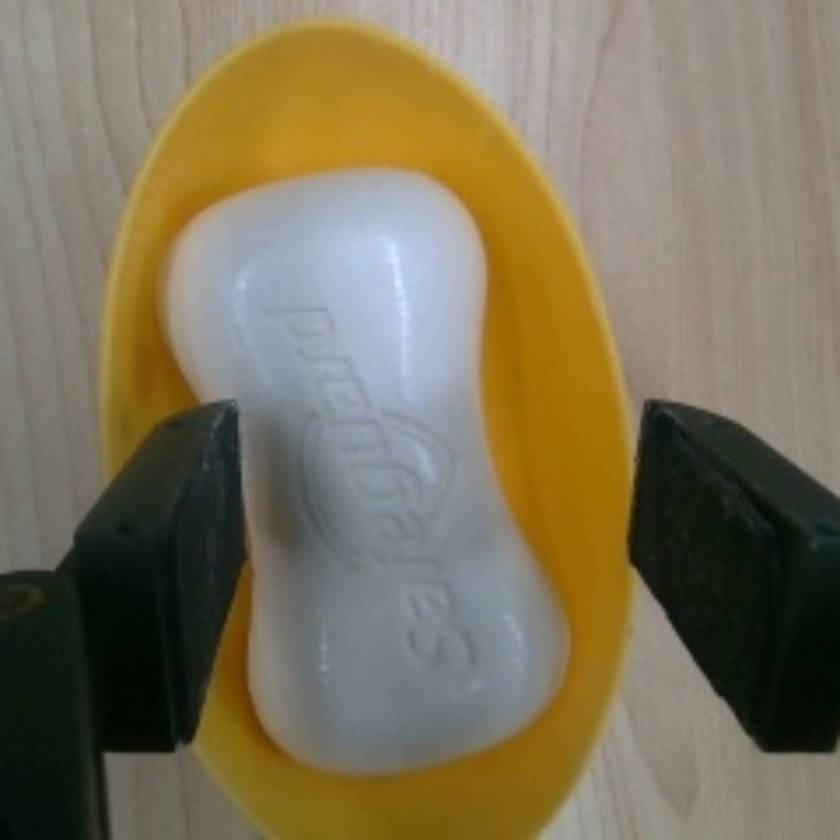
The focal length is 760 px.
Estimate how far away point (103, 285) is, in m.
0.160
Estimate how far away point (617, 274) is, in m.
0.172
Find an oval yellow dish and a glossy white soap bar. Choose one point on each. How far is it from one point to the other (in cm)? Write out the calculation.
Oval yellow dish: pixel (243, 131), depth: about 13.1 cm
Glossy white soap bar: pixel (327, 267), depth: about 11.6 cm
Offset in the image plane: about 3.1 cm
Depth offset = 13.1 - 11.6 = 1.5 cm
Straight-line distance = sqrt(offset in the image plane^2 + depth offset^2) = sqrt(3.1^2 + 1.5^2) = 3.4 cm
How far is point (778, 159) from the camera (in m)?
0.177
